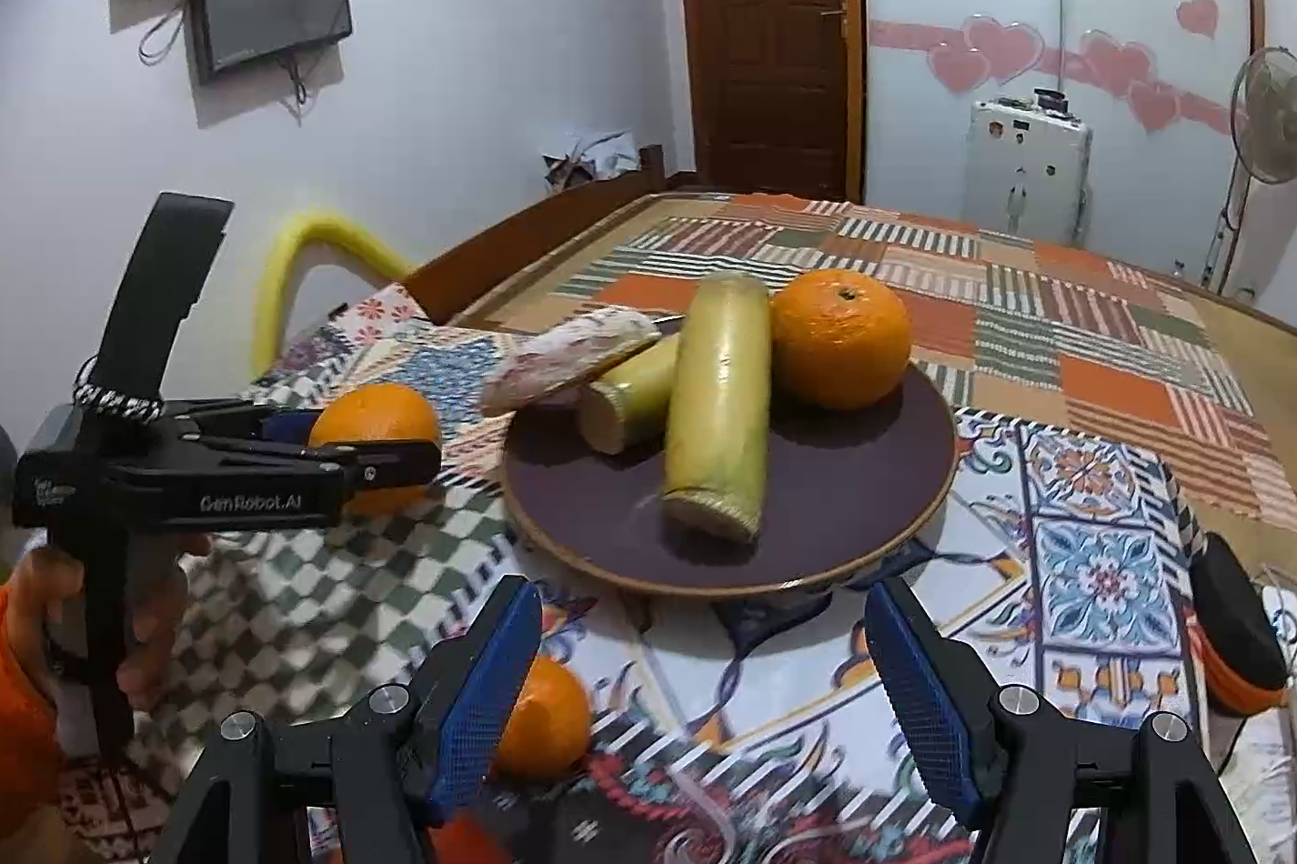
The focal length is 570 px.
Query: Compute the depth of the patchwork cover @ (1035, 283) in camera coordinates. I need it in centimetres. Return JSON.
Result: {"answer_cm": 83.4}
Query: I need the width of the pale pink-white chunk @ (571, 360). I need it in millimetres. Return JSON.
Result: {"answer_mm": 26}
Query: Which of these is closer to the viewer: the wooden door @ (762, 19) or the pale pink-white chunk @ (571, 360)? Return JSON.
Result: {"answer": "pale pink-white chunk"}
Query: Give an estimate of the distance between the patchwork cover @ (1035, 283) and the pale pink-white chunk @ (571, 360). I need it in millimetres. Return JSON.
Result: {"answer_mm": 925}
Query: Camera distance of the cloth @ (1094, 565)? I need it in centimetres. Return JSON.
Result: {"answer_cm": 18.5}
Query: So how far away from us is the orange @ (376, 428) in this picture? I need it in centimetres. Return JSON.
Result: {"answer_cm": 20.0}
